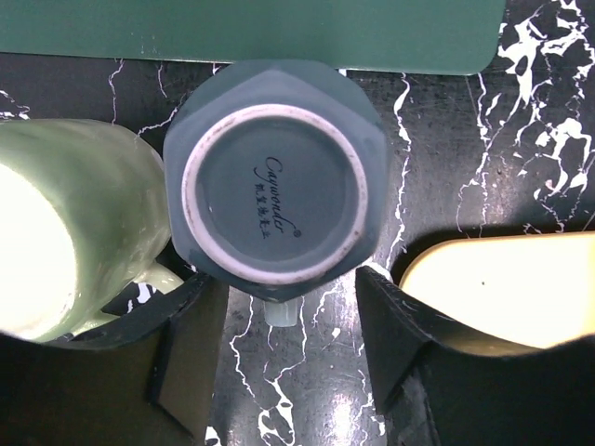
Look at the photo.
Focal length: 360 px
Depth reading at the pale green mug at pixel (65, 232), in inches?
4.6 inches
The pale green mug at pixel (65, 232) from the dark grey-blue mug at pixel (276, 181), distance, in inches?
3.0 inches
Which is farther out, the dark grey-blue mug at pixel (276, 181) or point (136, 175)?
point (136, 175)
how far is it point (543, 193) to point (165, 334)
In inches, please.
8.5 inches
Give me the depth of point (361, 204). In inches, please.
3.6 inches
Give me the range from the camera to point (90, 15). In inches, please.
6.9 inches
I'd like the distance from the camera to point (20, 226). In inches, please.
4.6 inches
How much more distant from the viewpoint is point (543, 193) than point (165, 334), in inches?
5.1 inches
